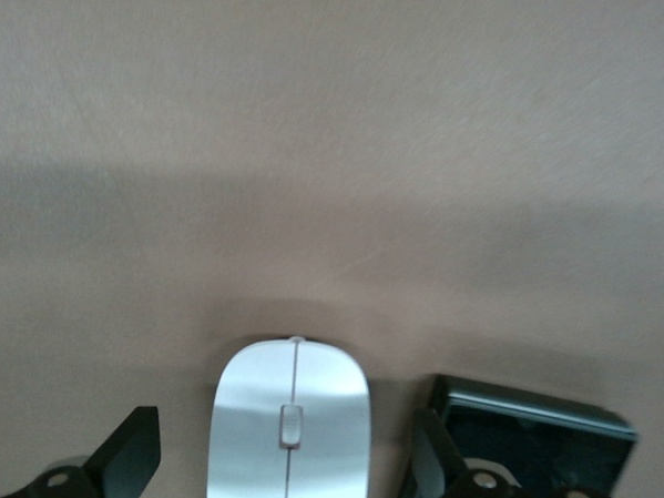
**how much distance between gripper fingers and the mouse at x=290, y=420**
23mm, roughly.

